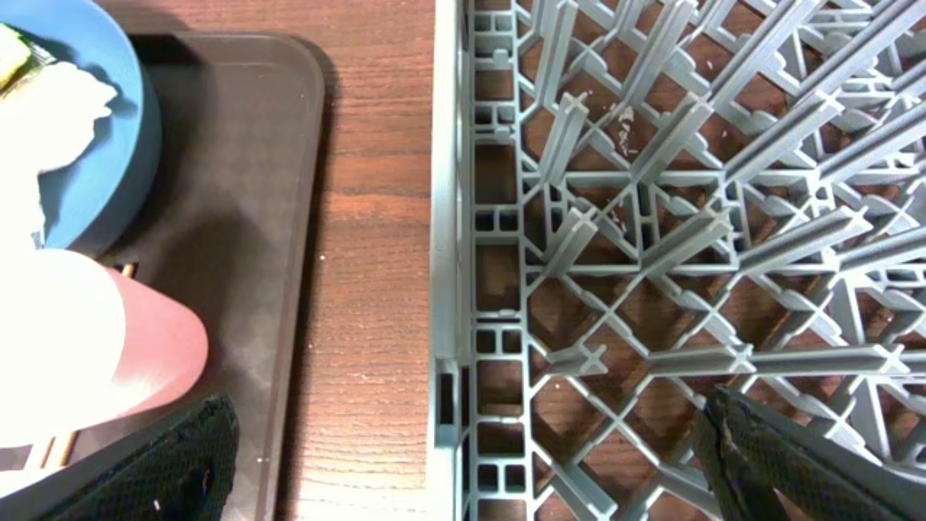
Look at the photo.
From the camera's view, is the brown tray @ [213, 240] to the left of my hand?
[A] Yes
[B] No
Answer:
[A] Yes
Is the bowl @ [117, 181] to the left or right of the gripper in the image?
[A] left
[B] right
Answer:
[A] left
